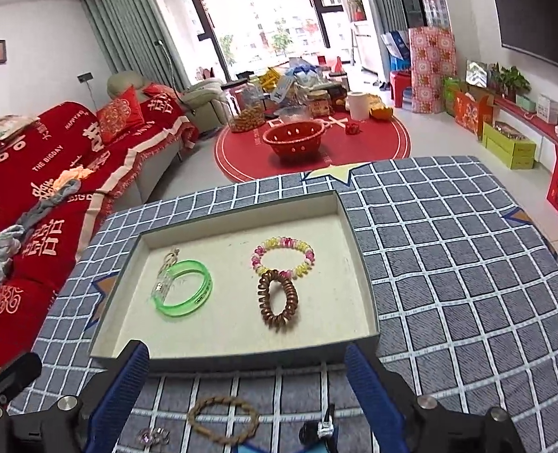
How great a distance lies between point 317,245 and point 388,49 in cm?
307.4

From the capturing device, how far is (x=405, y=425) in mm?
60

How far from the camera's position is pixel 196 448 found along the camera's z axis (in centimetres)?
17.3

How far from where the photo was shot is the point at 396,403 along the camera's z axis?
69 mm

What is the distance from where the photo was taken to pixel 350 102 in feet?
3.117

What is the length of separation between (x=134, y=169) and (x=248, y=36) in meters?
3.578

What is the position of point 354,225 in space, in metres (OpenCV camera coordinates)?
(0.094, -0.003, 0.350)

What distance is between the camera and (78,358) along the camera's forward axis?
0.265 metres

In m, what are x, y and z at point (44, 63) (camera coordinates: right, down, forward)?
(-1.936, -1.571, 1.567)

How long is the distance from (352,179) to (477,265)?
0.232 m

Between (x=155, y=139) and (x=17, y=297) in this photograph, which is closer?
(x=17, y=297)

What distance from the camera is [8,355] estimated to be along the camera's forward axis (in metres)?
0.476

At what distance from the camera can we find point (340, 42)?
3811mm

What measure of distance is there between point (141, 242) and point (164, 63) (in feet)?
10.387

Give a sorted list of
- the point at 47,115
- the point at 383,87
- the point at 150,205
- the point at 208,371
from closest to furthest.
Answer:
the point at 208,371
the point at 150,205
the point at 47,115
the point at 383,87

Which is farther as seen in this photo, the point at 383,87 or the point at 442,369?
the point at 383,87

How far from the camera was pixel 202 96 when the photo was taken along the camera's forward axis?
220.0 cm

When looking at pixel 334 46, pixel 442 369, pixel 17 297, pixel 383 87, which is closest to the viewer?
pixel 442 369

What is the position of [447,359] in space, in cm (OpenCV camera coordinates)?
(14.7, 10.4, 19.2)

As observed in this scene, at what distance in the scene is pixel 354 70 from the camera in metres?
3.942

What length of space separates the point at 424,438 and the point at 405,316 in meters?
0.202

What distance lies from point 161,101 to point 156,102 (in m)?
0.044

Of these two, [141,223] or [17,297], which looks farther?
[17,297]
